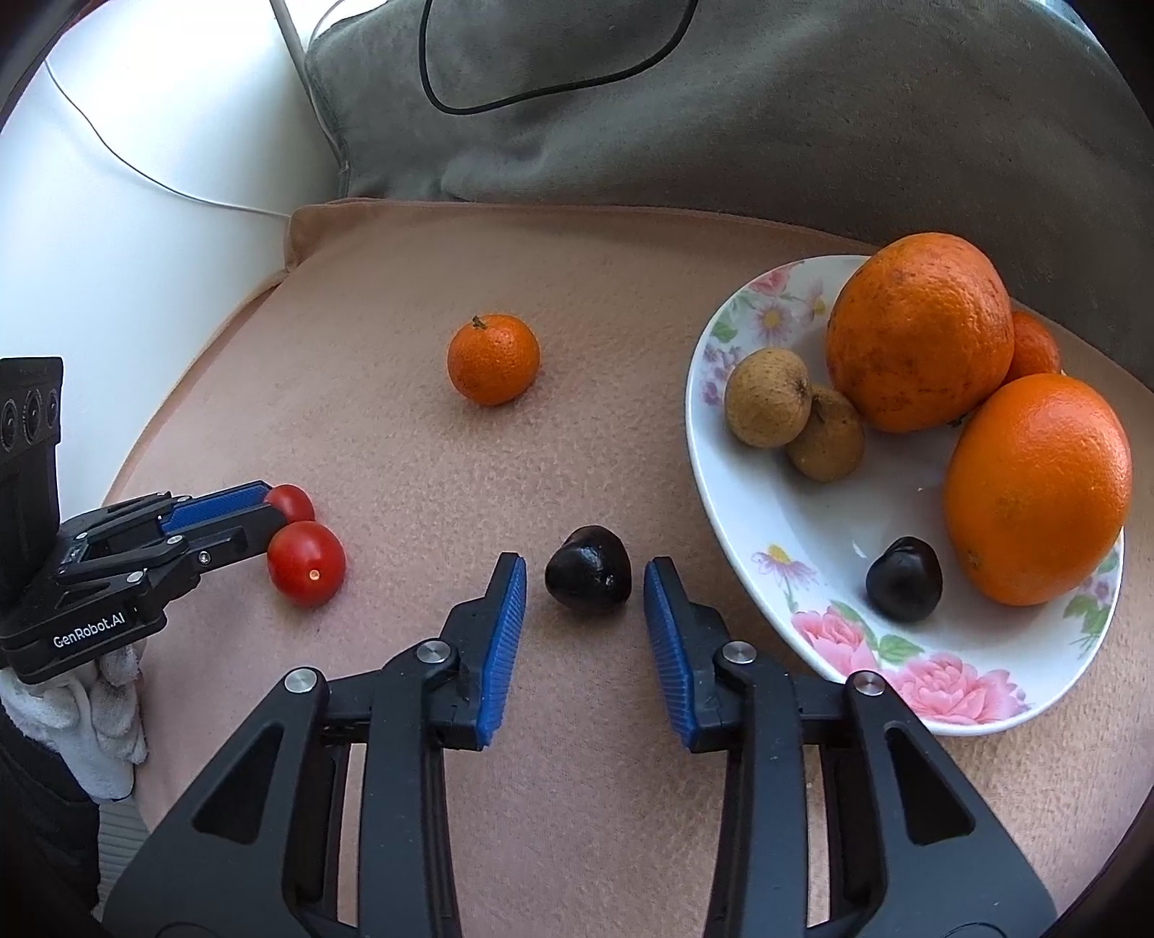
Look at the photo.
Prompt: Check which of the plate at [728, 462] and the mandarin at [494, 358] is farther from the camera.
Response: the mandarin

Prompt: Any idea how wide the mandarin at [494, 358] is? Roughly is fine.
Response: 37 millimeters

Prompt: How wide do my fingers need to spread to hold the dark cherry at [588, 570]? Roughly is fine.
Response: 23 millimeters

